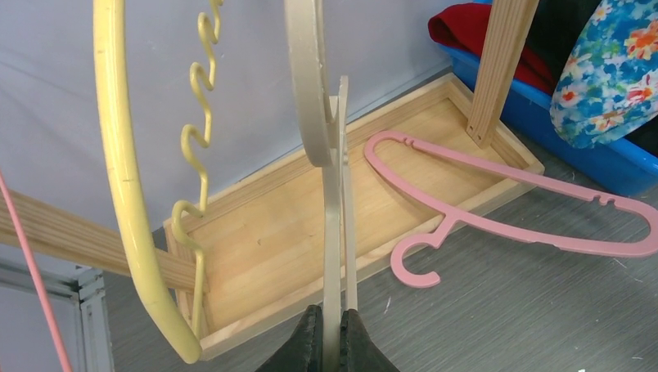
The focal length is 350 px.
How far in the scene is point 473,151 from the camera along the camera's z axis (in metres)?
0.46

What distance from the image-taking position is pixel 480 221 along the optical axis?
0.38 metres

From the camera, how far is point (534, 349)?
34.3 centimetres

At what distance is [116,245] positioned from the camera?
12.73 inches

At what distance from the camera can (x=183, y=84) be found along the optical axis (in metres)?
0.40

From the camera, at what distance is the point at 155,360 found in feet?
1.40

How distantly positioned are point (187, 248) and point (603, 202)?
473 millimetres

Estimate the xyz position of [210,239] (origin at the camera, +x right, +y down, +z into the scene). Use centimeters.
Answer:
(-16.0, 7.3, 48.2)

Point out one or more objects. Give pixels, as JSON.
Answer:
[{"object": "hanger", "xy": [333, 231]}]

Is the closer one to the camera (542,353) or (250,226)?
(542,353)

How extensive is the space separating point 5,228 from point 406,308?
35.7cm

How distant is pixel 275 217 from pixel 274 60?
0.655 feet

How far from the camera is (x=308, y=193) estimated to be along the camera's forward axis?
18.98 inches

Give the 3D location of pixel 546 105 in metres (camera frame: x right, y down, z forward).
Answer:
(0.235, -0.088, 0.375)

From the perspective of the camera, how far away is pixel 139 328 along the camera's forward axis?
1.480ft

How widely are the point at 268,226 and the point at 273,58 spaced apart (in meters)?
0.21

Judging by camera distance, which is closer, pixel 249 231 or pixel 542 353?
pixel 542 353
